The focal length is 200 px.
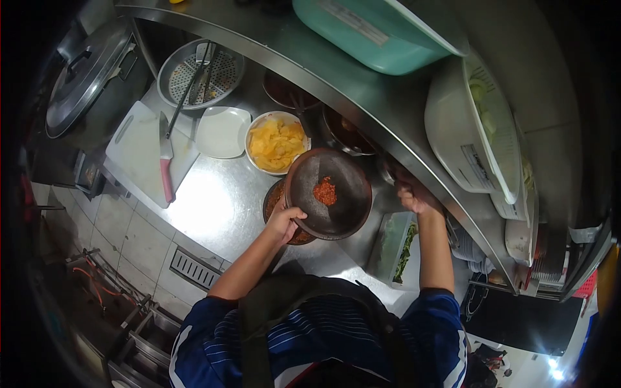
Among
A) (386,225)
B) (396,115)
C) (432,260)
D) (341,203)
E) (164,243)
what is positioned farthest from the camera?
(164,243)

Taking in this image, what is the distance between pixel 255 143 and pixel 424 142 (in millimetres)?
392

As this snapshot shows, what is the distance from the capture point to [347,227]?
427 millimetres

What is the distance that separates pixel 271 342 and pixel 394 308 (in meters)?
0.671

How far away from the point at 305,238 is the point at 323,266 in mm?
117

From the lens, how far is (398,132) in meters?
0.221

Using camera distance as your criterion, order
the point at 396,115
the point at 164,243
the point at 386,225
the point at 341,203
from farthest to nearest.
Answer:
the point at 164,243 → the point at 386,225 → the point at 341,203 → the point at 396,115

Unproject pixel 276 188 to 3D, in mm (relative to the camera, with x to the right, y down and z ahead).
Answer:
(-114, -19, 499)

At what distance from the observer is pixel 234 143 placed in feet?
1.588

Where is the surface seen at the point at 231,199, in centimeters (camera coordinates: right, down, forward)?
(-23.6, 0.8, 48.2)

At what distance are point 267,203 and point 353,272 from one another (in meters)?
0.344

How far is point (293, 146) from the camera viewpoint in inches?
19.00

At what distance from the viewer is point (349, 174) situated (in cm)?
46.5

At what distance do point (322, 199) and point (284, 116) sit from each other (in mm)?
258

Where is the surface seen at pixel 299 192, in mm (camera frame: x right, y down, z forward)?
(-46, -9, 414)

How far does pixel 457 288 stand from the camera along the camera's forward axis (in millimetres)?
839

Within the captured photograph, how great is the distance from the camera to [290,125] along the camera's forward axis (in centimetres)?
51.1

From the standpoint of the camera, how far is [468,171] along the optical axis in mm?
191

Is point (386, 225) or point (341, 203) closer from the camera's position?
point (341, 203)

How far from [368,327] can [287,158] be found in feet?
1.412

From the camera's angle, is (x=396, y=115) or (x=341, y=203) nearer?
(x=396, y=115)

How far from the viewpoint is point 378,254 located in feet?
1.927

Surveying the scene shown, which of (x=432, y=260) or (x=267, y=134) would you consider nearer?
(x=432, y=260)
